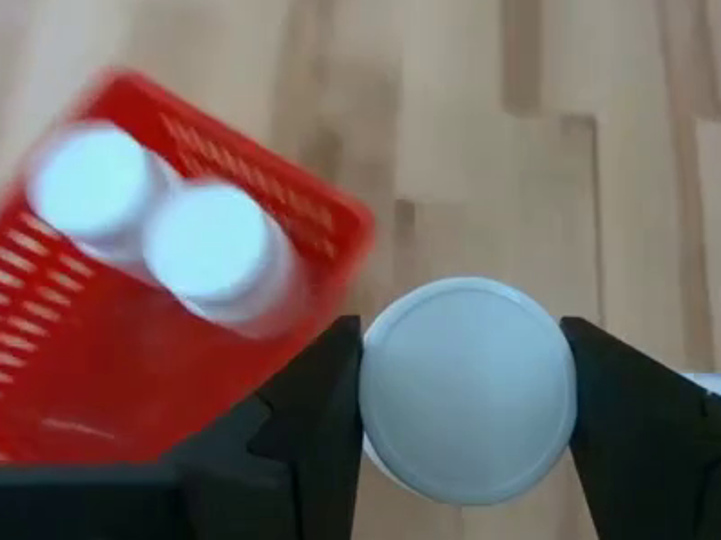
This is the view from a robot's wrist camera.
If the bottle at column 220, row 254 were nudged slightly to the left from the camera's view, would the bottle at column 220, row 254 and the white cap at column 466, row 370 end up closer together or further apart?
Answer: further apart
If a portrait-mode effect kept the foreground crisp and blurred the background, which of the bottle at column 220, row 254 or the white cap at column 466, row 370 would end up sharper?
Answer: the white cap
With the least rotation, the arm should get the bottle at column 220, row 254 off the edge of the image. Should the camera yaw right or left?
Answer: right
